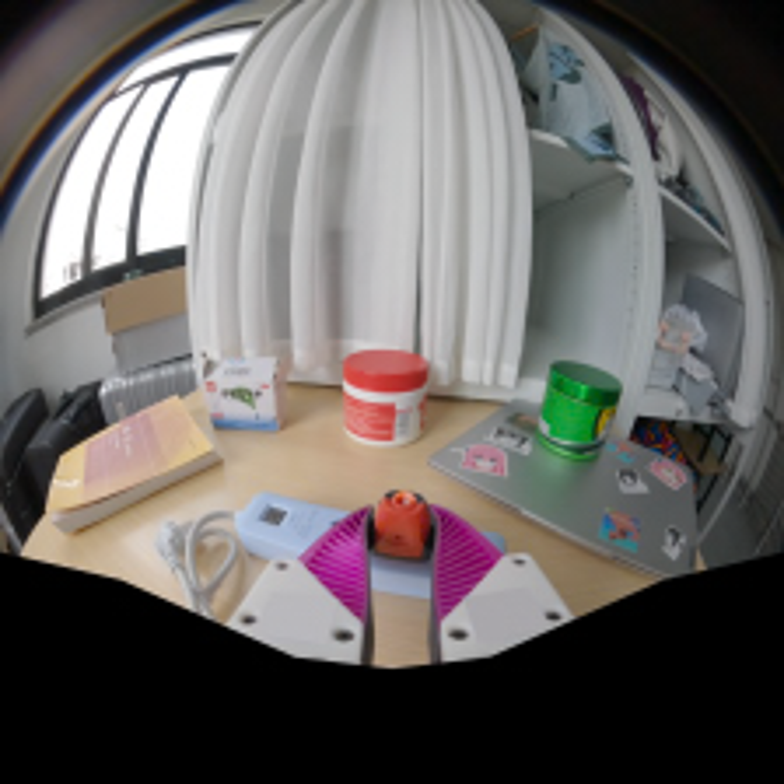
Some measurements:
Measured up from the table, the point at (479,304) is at 15 centimeters.
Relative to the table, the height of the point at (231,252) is 22 centimeters.
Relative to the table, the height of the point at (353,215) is 27 centimeters.
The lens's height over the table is 19 centimeters.
